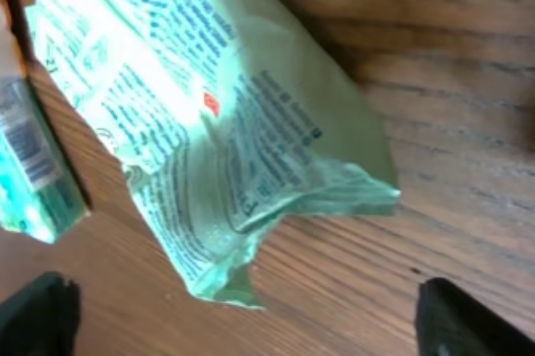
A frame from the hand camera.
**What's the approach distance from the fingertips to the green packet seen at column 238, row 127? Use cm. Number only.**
2.0

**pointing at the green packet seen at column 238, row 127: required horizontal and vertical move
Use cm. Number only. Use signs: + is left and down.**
(+0.4, -2.6)

